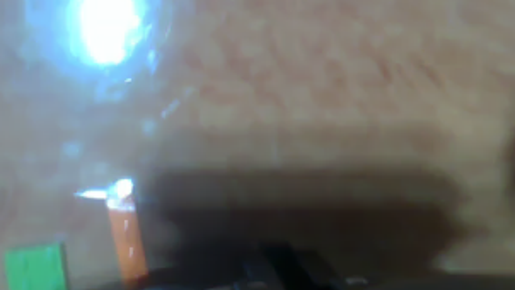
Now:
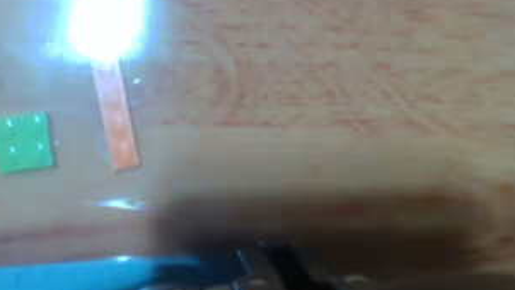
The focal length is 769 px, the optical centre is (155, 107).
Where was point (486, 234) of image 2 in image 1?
out of view
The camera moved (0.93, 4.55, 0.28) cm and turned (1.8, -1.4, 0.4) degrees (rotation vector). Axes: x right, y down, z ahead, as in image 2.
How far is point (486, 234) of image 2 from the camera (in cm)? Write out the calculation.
Match in image 1: out of view, so can't triangulate
Depth ~ 23.1 cm
